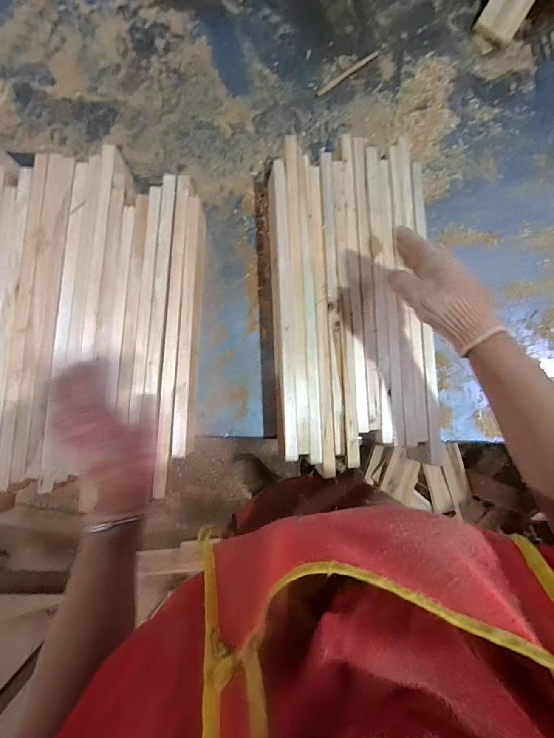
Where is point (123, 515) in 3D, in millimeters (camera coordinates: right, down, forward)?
(-164, 157, 352)

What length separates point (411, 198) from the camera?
55.8 centimetres

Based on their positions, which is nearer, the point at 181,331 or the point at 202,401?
the point at 181,331

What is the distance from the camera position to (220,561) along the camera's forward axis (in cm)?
23.8

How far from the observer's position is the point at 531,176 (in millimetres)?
703

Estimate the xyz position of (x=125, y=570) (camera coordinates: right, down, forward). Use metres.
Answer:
(-0.161, 0.214, 0.349)

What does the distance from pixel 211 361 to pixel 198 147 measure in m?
0.41

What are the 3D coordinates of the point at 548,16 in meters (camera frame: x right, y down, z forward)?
(0.600, -0.780, 0.725)

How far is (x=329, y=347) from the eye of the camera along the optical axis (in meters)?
0.52

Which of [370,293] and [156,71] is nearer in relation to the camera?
[370,293]

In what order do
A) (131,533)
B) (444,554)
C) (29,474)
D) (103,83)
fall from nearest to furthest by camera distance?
(444,554) < (131,533) < (29,474) < (103,83)

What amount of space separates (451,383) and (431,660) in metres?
0.54

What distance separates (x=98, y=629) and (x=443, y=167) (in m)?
0.91

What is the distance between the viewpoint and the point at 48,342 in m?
0.48

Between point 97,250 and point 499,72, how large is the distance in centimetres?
91.5

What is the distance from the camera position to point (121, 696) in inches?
7.28

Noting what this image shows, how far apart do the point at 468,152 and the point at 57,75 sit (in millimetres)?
814

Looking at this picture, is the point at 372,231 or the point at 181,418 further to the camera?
the point at 372,231

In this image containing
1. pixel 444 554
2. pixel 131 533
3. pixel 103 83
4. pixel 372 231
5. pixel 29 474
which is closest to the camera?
pixel 444 554

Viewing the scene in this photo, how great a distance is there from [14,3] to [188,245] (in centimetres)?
61.7

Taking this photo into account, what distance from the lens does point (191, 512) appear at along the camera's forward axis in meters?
1.27

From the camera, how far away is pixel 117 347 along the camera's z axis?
484 millimetres

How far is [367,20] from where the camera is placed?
0.69 meters
